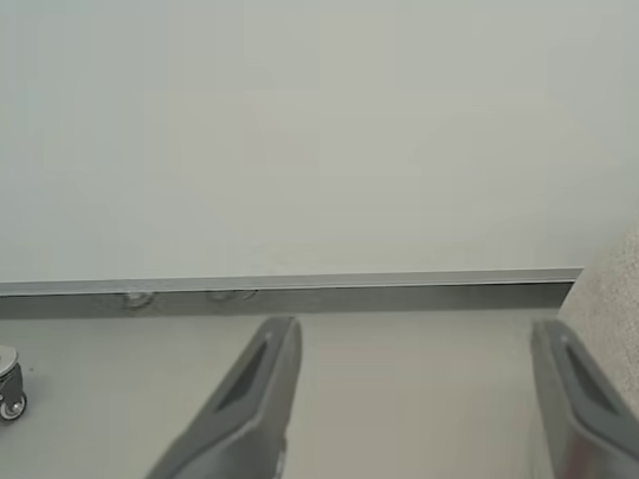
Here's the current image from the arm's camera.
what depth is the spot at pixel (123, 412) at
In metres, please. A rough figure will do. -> About 0.66 m.
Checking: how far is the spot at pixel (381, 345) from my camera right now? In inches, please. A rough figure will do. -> I'd estimate 27 in.
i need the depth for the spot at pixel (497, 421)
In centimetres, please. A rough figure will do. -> 57 cm.
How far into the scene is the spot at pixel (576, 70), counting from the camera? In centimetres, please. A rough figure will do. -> About 51 cm.
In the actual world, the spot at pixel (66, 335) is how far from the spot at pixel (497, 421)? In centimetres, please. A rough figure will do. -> It's about 55 cm.
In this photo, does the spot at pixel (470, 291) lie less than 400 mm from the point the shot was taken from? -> no
